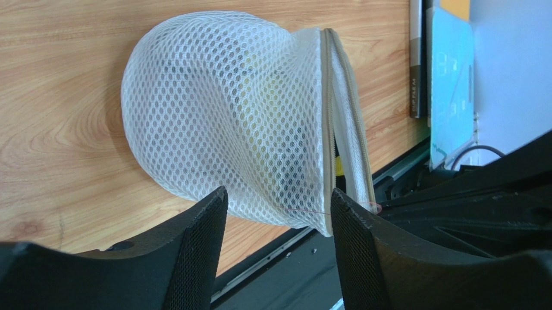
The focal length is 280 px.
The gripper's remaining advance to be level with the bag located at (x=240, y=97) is 53 mm.
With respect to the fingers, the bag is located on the left.
